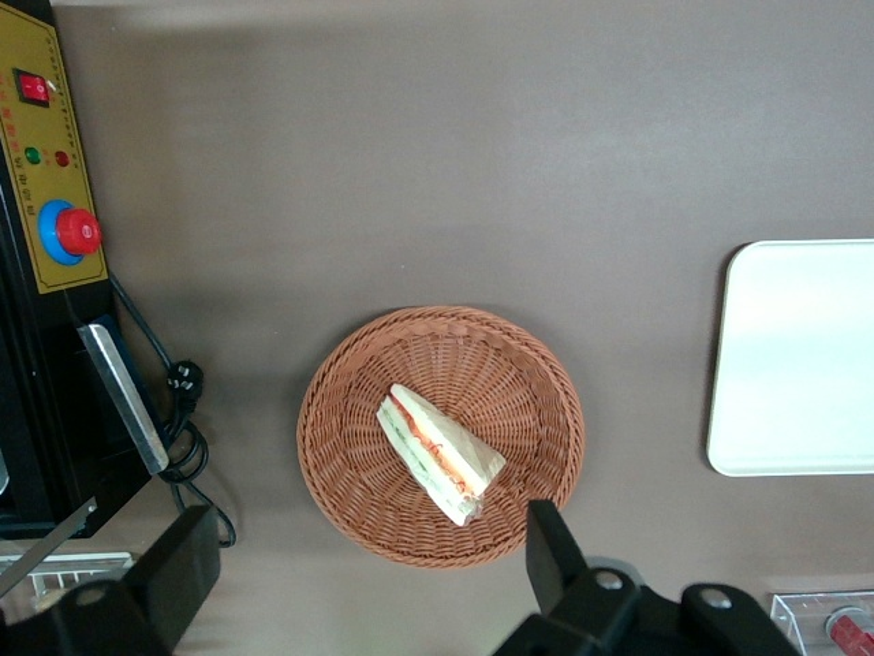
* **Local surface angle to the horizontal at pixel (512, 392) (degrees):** 6
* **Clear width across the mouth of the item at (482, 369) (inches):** 10.7
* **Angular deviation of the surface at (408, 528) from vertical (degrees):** 36
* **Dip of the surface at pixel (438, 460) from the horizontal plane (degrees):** 42
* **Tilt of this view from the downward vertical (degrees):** 14
